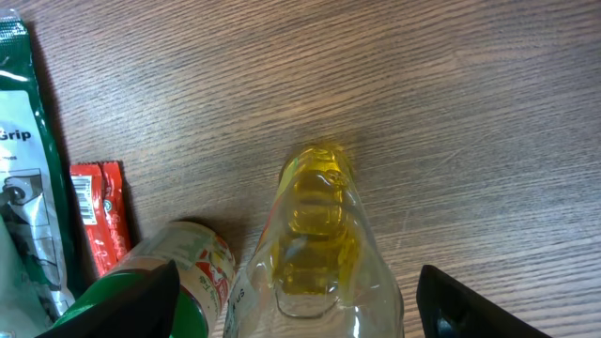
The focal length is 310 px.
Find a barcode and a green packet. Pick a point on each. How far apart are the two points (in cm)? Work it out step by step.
Barcode: pixel (82, 181), depth ≈ 19.6 cm
Green packet: pixel (34, 207), depth ≈ 19.5 cm
Offset in the image plane ≈ 3.5 cm
Depth offset = 19.6 - 19.5 = 0.1 cm
Total distance = sqrt(offset in the image plane^2 + depth offset^2) = sqrt(3.5^2 + 0.1^2) = 3.5 cm
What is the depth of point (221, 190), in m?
0.199
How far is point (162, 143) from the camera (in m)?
0.193
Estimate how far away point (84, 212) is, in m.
0.198
